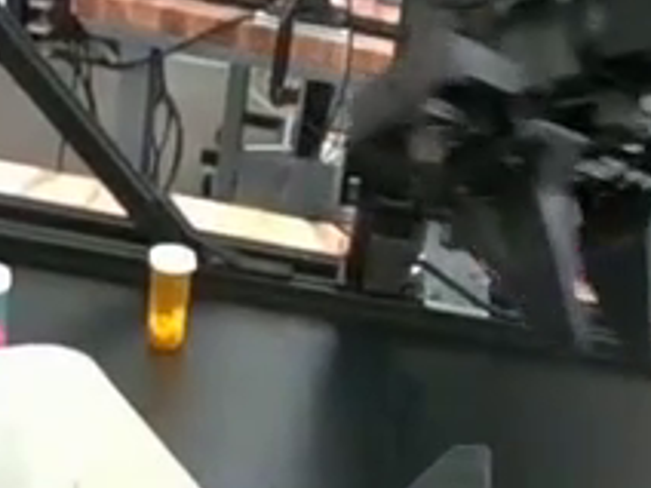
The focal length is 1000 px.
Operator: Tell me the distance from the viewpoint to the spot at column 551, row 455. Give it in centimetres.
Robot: It's 59.4 cm away.
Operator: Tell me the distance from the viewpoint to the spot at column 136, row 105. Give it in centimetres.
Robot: It's 180.9 cm away.
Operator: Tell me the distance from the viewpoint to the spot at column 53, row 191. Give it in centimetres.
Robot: It's 86.9 cm away.
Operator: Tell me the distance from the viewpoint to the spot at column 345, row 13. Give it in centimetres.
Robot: It's 168.3 cm away.
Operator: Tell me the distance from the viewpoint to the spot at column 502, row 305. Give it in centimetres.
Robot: It's 74.3 cm away.
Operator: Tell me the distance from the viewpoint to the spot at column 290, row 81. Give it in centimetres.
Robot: It's 167.6 cm away.
